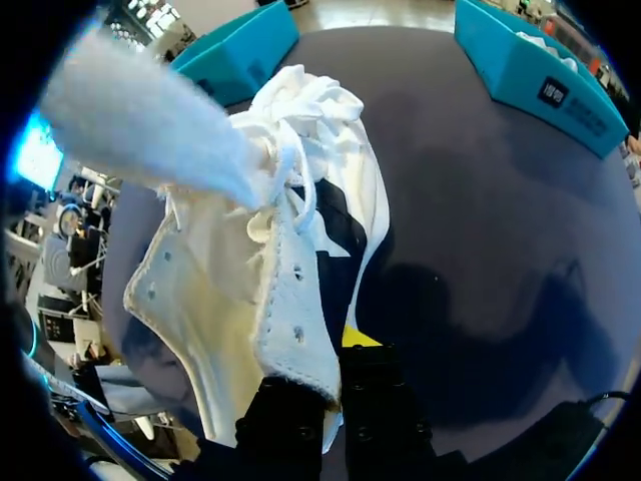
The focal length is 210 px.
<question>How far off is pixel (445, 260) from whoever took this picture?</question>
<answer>0.184 m</answer>
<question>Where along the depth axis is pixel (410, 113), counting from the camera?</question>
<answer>0.225 m</answer>
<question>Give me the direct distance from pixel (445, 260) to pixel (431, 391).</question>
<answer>0.135 m</answer>
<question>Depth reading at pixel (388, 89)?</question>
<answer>0.241 m</answer>
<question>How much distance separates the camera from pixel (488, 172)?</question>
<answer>0.188 m</answer>
